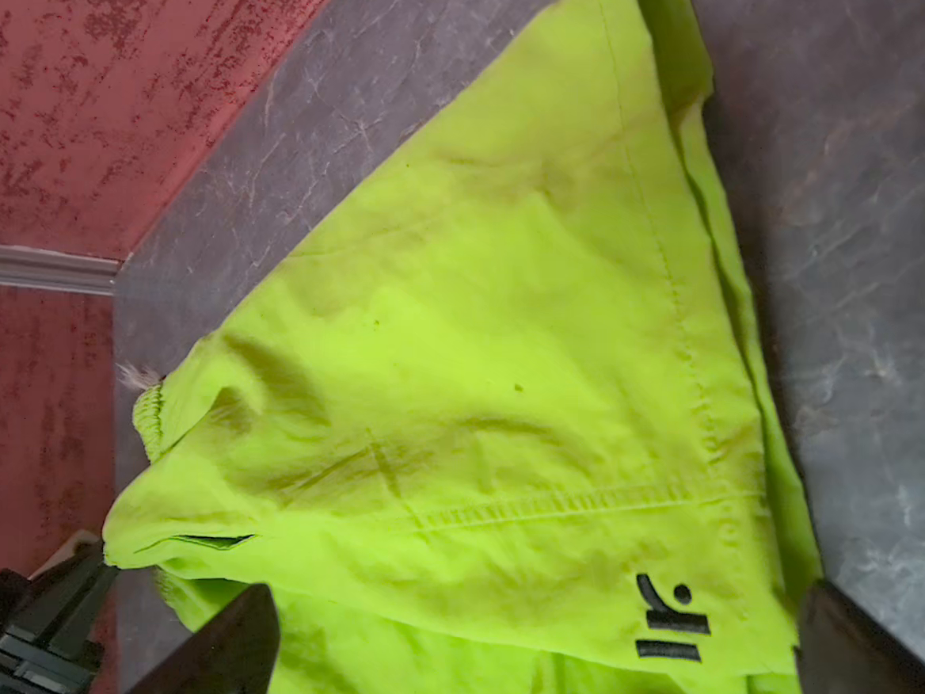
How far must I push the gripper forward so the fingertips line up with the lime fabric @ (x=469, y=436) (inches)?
5.8 inches
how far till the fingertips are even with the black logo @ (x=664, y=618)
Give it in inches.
2.7 inches
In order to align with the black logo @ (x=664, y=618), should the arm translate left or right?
right
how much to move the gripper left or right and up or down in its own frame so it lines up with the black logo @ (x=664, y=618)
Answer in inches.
right 2.0 inches / down 3.8 inches
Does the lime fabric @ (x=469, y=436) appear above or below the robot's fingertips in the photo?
above
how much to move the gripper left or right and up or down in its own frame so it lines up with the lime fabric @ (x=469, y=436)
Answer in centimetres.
left 2.8 centimetres / down 8.0 centimetres
